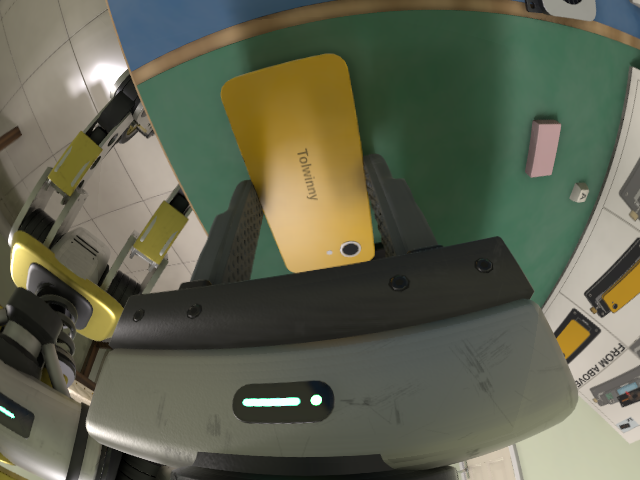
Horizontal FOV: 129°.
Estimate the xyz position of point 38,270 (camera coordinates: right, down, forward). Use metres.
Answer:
(-0.505, 0.055, 0.329)

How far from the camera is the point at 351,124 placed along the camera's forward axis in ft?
0.401

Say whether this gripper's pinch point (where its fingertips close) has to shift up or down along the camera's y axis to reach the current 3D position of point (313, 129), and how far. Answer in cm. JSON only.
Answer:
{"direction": "up", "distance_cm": 2.0}

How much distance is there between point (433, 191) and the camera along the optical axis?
0.190 m

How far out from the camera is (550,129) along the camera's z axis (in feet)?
0.472

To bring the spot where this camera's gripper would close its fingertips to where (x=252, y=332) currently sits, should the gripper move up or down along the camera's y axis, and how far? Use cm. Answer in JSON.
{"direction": "down", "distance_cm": 5.1}

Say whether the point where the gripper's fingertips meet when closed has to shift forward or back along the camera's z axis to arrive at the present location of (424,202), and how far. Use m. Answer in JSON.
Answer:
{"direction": "forward", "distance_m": 0.047}

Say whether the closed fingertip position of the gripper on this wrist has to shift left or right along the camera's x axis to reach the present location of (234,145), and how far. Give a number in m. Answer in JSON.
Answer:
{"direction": "left", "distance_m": 0.048}

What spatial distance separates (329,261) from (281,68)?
116 millimetres

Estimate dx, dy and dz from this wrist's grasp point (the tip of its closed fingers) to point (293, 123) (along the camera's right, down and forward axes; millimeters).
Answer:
(-7, -22, -28)

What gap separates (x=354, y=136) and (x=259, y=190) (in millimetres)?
56

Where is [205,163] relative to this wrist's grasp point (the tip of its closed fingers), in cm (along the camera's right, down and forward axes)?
(-7.0, -1.9, 2.2)

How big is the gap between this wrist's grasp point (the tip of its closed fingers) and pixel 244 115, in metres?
0.051

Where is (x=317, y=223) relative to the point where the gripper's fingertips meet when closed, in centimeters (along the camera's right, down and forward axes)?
(0.3, 2.2, 1.0)

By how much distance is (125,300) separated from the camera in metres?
0.482

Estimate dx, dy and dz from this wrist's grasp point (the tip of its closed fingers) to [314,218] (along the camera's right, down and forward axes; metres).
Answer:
(0.002, 0.019, 0.008)

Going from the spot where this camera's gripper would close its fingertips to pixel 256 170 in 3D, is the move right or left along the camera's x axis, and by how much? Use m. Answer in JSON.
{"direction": "left", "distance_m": 0.027}

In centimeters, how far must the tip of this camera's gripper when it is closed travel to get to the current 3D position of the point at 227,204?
7.5

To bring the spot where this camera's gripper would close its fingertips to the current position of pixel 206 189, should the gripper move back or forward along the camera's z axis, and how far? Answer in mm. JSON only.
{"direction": "forward", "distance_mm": 35}

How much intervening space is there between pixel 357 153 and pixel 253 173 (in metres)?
0.052
